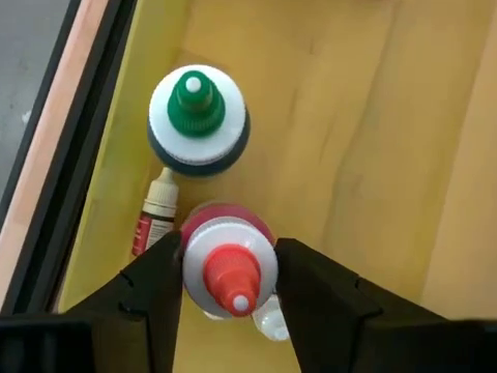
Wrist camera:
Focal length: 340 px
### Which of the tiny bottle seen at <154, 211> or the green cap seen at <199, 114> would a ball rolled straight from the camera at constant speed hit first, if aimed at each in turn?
the green cap

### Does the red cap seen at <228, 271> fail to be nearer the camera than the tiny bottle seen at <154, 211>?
no

